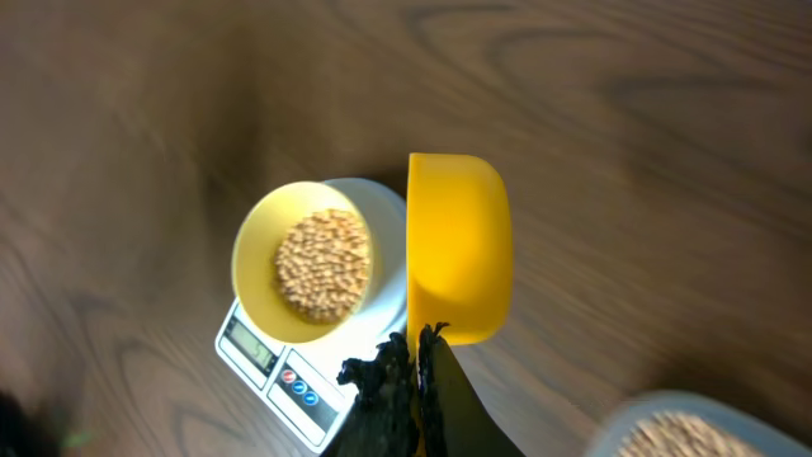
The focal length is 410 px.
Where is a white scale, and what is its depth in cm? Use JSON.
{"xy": [288, 373], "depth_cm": 36.1}
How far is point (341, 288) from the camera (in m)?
0.320
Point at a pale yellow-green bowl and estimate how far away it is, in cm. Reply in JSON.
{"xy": [300, 198], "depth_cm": 32.4}
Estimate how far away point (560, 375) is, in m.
0.303
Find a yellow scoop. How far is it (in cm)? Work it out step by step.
Pixel: (458, 217)
Edges: (459, 155), (459, 343)
Size in the image = 343 − 155 = 188 px
Actual size ≈ 5.6 cm
Distance = focal length × actual size / size in the image = 410 × 5.6 / 188 = 12.2 cm
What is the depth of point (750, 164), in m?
0.282
